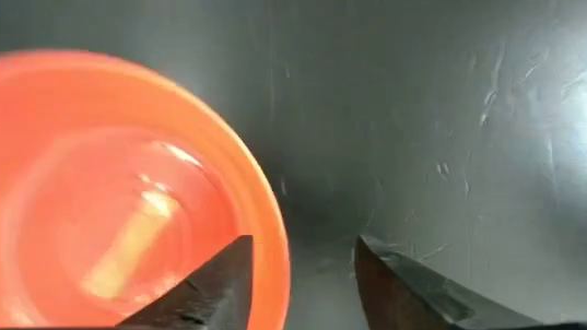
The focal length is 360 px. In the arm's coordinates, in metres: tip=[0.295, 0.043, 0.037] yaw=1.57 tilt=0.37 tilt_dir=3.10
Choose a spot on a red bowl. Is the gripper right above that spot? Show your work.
Red bowl: pixel (96, 196)
Spot straight below the gripper: (302, 240)
Error right in the image ≈ -0.078 m
Error up in the image ≈ 0.019 m
Image right, in the arm's axes = (cos(yaw), sin(yaw)) = (cos(1.57), sin(1.57)) = (0.001, 1.000)
Image up, in the arm's axes = (-sin(yaw), cos(yaw)) = (-1.000, 0.001)
Move = error right × image right + error up × image up = -0.078 × (0.001, 1.000) + 0.019 × (-1.000, 0.001) = (-0.019, -0.078) m
Goal = tip + move = (0.295, 0.043) + (-0.019, -0.078) = (0.276, -0.035) m
Distance to move = √((-0.019)² + (-0.078)²) = 0.080 m
Lined up (within 0.02 m)? 0.080 ≥ 0.02, so no
